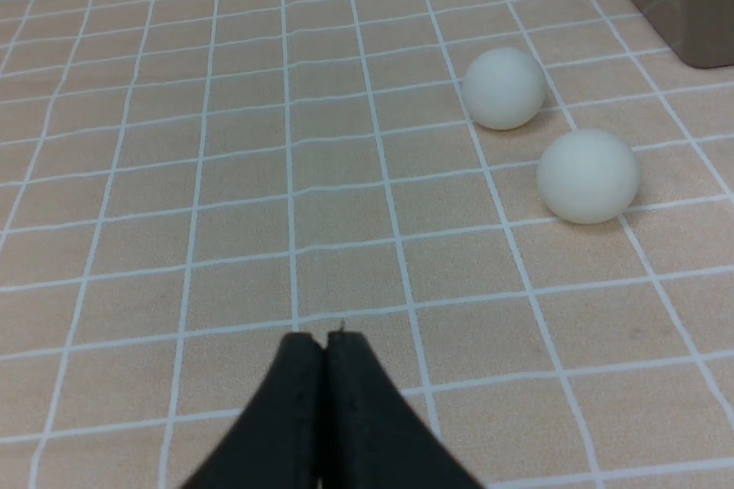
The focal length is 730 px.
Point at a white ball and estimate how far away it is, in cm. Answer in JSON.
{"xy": [590, 164], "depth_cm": 29.8}
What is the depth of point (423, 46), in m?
0.44
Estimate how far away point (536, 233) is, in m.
0.32
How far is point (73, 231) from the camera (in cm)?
35.9
